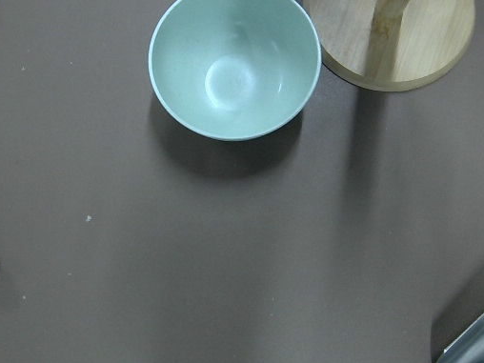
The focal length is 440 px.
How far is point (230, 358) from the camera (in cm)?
35.0
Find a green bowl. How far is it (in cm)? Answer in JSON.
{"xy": [235, 55], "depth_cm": 38.9}
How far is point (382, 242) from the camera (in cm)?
35.9
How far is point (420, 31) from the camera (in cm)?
37.9
